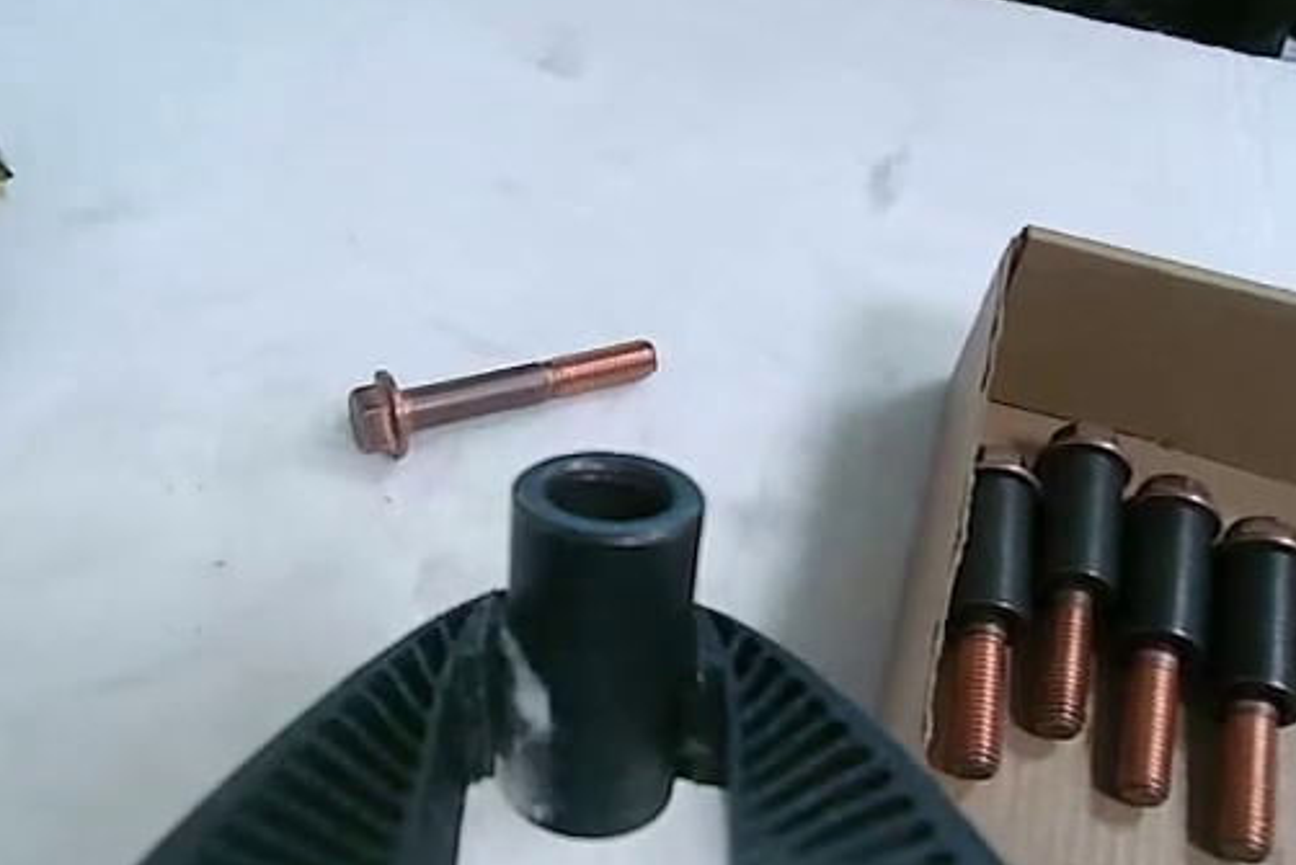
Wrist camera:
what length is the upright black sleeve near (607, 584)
Around 4.2 cm long.
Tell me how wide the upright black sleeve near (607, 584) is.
It measures about 2.0 cm.
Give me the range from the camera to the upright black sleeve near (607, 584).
11.6 cm or so.
